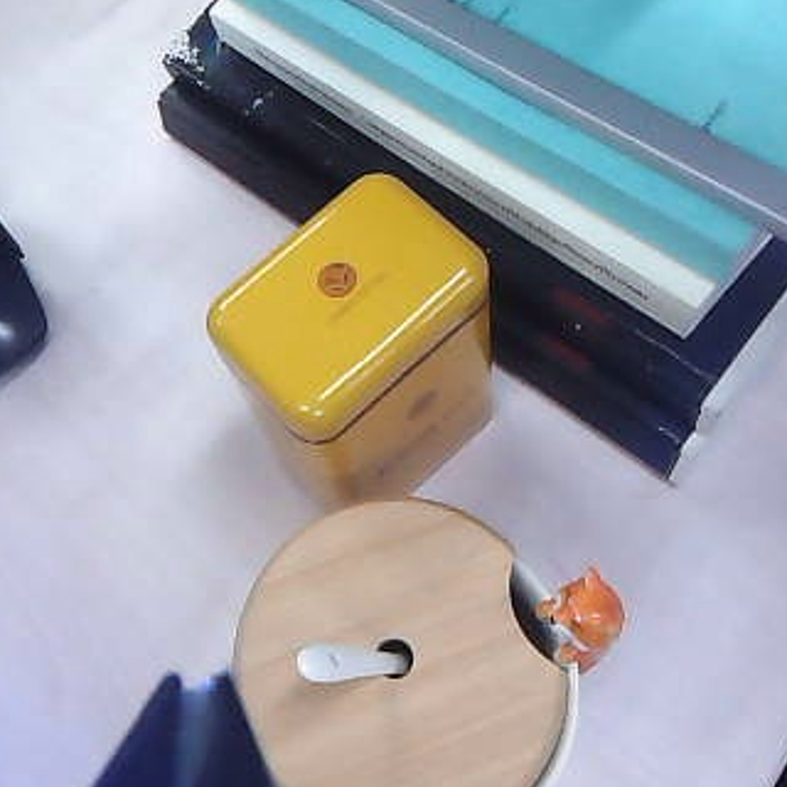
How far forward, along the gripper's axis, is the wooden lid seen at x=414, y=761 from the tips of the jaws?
Counting only the direction the gripper points, the wooden lid seen at x=414, y=761 is ahead of the jaw tips by 14.8 cm.
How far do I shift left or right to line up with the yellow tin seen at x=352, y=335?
To line the gripper up with the yellow tin seen at x=352, y=335, it needs to move 2.1 cm right.
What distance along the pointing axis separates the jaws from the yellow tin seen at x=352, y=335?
Measured along the approach axis, the fingertips are short of the yellow tin seen at x=352, y=335 by 22.5 cm.
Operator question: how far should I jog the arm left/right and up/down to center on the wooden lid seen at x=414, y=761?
In the wrist camera view, aligning the jaws with the wooden lid seen at x=414, y=761 takes a move of 4.0 cm right and 22.3 cm down.
